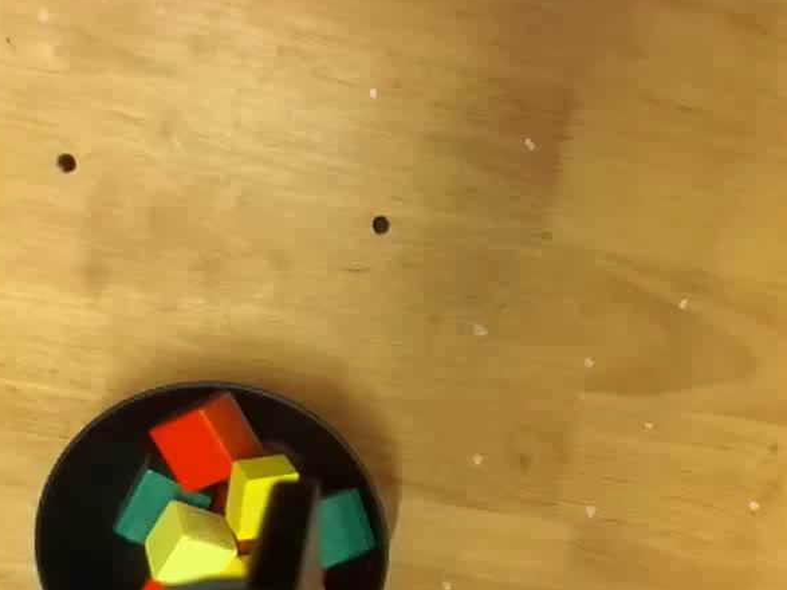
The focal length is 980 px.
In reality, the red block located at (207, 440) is 44 millimetres wide.
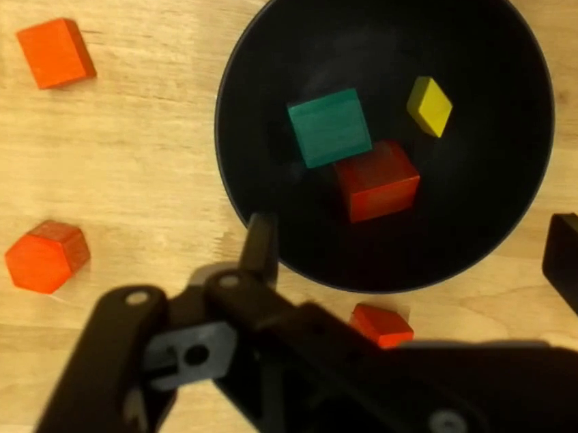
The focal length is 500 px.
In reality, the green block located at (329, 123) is 39 millimetres wide.
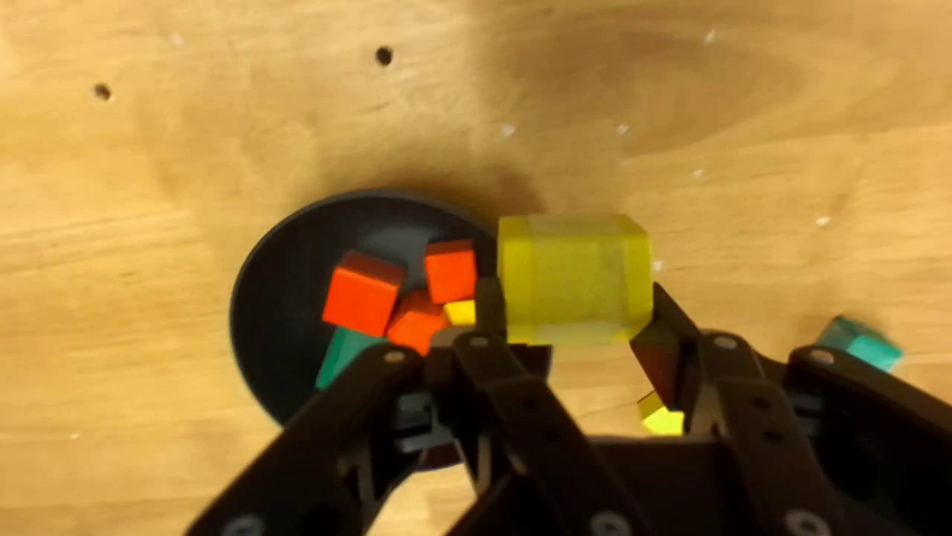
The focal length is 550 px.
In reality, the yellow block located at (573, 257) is 42 millimetres wide.
